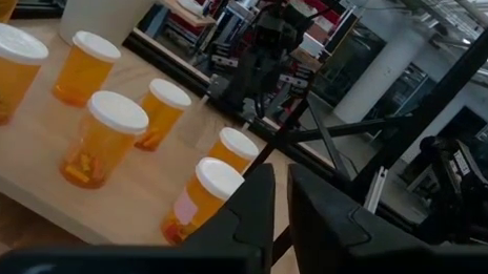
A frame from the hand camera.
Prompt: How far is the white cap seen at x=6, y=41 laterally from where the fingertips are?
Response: Around 18.1 cm left.

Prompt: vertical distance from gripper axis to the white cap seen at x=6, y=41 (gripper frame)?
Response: Jog 2.9 cm up.

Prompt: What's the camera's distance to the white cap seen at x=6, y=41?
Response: 23.3 cm from the camera.

